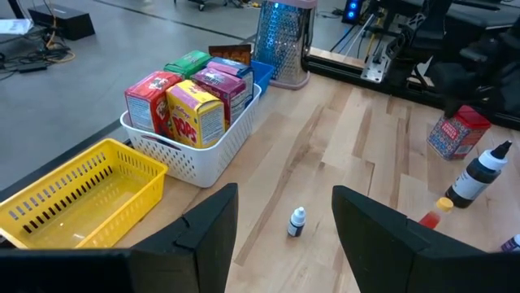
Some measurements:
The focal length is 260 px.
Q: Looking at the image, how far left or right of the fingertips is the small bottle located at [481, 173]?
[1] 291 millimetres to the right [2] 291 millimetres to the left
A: 1
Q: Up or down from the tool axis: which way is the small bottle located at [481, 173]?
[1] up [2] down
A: 2
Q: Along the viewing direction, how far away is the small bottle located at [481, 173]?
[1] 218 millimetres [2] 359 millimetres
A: 2
